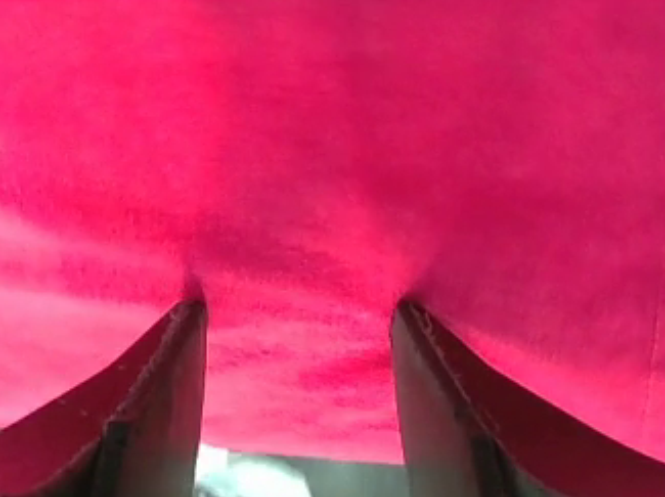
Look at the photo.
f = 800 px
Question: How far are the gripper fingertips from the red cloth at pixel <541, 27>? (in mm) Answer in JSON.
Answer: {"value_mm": 69}

